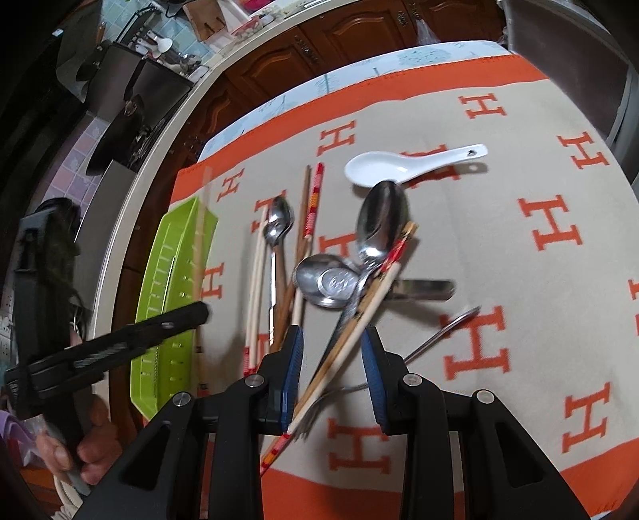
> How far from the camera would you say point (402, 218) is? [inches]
about 6.5 inches
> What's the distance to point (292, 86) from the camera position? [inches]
about 30.1 inches
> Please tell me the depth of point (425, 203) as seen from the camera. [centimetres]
about 18.1 centimetres
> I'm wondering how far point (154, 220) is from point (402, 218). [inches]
about 22.3 inches
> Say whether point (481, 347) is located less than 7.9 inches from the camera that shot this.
yes
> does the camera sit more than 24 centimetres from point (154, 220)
yes
